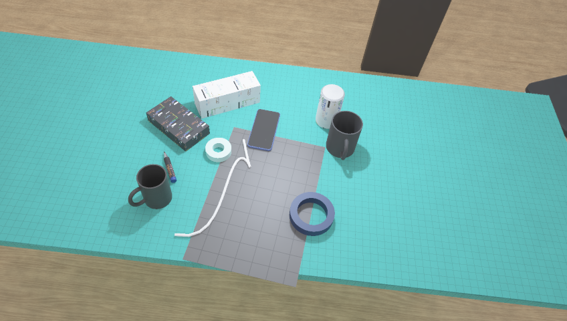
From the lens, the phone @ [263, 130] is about 1217 mm away.
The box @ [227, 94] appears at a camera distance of 1202 mm.
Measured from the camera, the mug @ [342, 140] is 1128 mm away.
